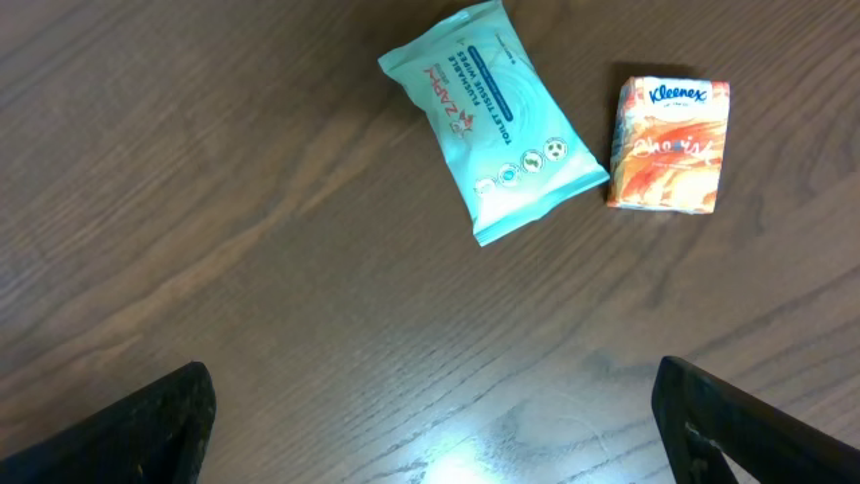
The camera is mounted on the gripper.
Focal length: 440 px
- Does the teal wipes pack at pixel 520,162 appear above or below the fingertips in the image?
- In the image, the teal wipes pack at pixel 520,162 is above the fingertips.
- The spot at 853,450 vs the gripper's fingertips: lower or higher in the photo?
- In the photo, the spot at 853,450 appears lower than the gripper's fingertips.
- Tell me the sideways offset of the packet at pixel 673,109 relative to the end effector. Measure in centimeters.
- From here, 13.6 cm to the right.
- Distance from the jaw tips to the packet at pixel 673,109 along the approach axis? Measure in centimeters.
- 17.7 cm from the fingertips.
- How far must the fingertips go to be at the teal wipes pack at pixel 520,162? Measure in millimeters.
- The fingertips are 184 mm from the teal wipes pack at pixel 520,162.
